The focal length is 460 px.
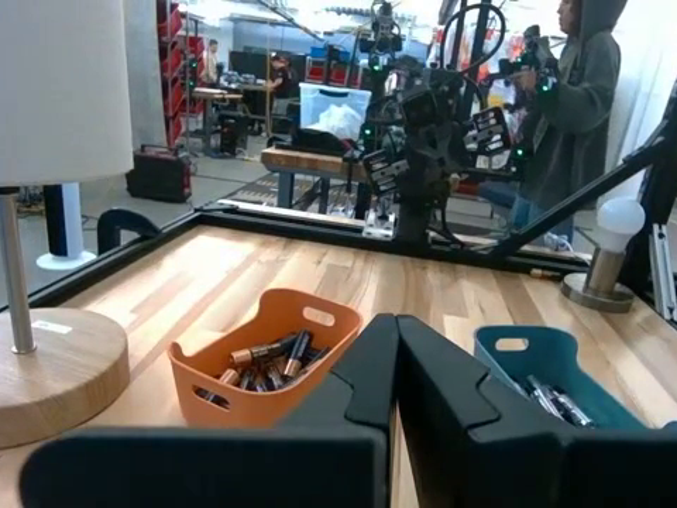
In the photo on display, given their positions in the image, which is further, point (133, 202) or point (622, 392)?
point (133, 202)

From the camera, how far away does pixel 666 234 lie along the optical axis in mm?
668

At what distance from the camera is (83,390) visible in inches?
12.77

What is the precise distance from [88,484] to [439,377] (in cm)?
5.1

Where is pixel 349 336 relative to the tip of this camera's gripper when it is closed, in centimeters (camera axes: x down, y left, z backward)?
(5.1, 0.6, -28.3)

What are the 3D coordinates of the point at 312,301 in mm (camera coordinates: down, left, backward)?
(44, 24, -431)

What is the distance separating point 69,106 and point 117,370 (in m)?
0.197

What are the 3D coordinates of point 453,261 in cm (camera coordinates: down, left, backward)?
(1.3, -19.1, -74.9)

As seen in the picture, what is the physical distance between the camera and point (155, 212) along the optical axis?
11.789ft

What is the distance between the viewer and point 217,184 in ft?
13.670

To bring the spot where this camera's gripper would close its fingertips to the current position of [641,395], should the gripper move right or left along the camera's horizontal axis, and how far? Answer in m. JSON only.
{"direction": "right", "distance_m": 0.281}

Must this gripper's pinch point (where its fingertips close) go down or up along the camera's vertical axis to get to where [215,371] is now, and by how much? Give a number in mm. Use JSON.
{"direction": "down", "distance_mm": 75}

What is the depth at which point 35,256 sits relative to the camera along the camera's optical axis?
2.701 m

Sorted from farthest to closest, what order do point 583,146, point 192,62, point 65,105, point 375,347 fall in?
point 192,62
point 583,146
point 65,105
point 375,347

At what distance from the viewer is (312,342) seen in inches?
16.61

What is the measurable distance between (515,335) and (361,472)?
0.429 m

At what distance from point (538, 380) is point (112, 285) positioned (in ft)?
1.565

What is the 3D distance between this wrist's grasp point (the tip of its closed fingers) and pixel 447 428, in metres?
0.043

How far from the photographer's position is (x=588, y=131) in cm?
167.2

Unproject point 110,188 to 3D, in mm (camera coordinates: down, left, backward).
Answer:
(-568, 1973, -4042)

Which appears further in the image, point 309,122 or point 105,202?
point 105,202

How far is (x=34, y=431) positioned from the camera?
1.004 feet

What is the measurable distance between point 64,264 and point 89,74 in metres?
2.768

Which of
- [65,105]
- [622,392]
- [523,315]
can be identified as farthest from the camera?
[523,315]

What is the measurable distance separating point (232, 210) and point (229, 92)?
4160mm

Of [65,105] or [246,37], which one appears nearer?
[65,105]

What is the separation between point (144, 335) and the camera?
448mm
